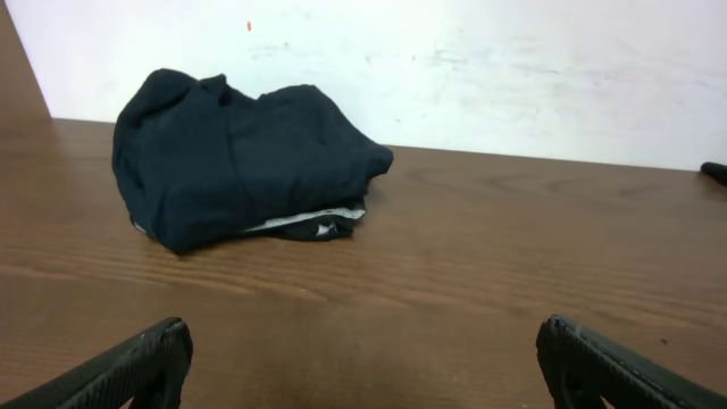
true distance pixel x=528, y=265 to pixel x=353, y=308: 0.193 metres
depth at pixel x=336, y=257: 0.369 metres
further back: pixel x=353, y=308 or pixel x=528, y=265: pixel x=528, y=265
